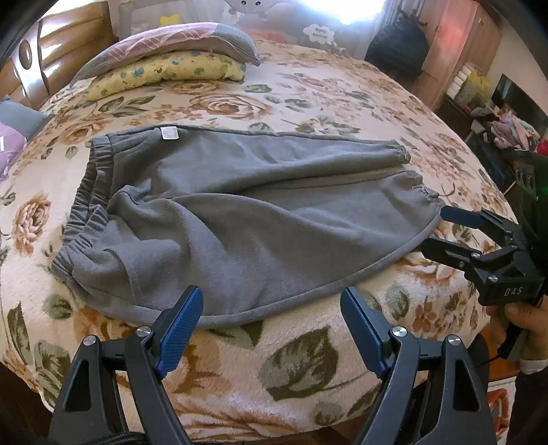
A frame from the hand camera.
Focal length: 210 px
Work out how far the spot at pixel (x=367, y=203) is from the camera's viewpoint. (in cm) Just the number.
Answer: 26.6
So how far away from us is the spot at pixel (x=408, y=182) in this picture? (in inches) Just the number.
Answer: 11.8
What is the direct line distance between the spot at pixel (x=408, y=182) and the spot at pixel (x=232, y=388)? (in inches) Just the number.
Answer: 14.9
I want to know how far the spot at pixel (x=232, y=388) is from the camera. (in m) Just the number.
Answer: 0.140
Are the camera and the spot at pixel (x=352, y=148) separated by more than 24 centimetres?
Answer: yes
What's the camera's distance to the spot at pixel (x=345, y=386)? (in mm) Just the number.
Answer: 154
